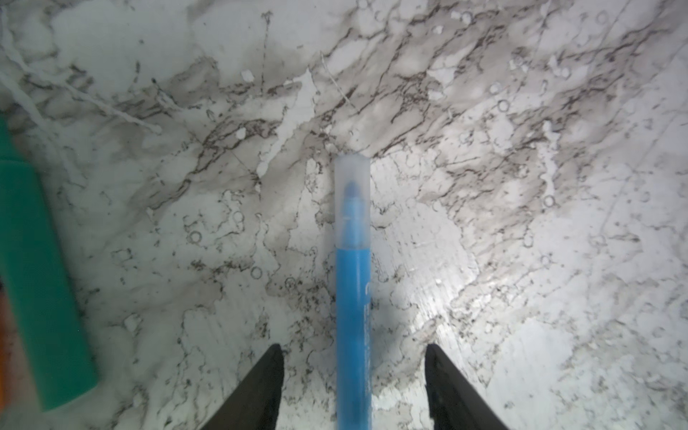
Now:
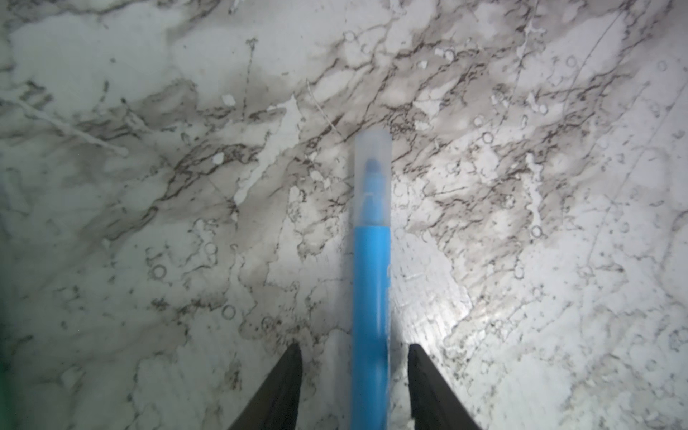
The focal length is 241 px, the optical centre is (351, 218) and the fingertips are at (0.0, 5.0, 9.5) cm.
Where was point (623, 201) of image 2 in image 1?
[646, 169]
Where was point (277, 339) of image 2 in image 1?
[298, 296]
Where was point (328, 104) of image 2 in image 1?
[342, 76]
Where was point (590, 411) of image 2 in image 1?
[590, 370]
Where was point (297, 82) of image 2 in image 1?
[312, 55]
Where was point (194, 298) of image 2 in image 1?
[226, 260]
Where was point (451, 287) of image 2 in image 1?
[460, 254]
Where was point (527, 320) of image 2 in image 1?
[533, 286]
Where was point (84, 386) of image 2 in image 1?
[142, 330]
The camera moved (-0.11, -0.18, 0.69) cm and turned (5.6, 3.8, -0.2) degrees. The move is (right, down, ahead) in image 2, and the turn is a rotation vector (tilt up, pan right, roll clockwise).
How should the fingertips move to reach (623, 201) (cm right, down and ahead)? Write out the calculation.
In image 1: (646, 169)
Lens distortion: small
With the camera's turn undone = (646, 169) rotated by (-5.6, -3.8, 0.2) degrees = (606, 197)
Disparity in x = 606 − 623 = -17 px
Pixels from centre = 606 − 351 = 255 px
Depth = (focal length × move right − pixels from centre × move ahead) ÷ disparity = (241 × (-0.11) − 255 × 0.69) ÷ (-17) = (-26.51 − 175.95) ÷ (-17) = -202.46 ÷ (-17) = 11.9 cm
Right of the camera = (x − centre x) × depth ÷ focal length = (623 − 351) × 11.9 ÷ 241 = 13.4 cm
Down from the camera = (y − centre y) × depth ÷ focal length = (201 − 218) × 11.9 ÷ 241 = -0.8 cm
Offset = (right, down, depth) − fingertips = (13.4, -0.8, 11.9) − (0.0, 5.0, 9.5) = (13.4, -5.8, 2.4) cm
Between the fingers? no
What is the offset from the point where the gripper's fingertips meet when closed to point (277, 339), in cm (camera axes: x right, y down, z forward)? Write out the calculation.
In image 1: (298, 296)
Lens distortion: small, but non-square pixels can throw off triangulation
Estimated depth ≈ 9.7 cm
Right of the camera ≈ -3.0 cm
Down from the camera ≈ 4.5 cm
Offset = (right, down, depth) − fingertips = (-3.0, 4.5, 9.7) − (0.0, 5.0, 9.5) = (-3.0, -0.5, 0.2) cm
Between the fingers? maybe
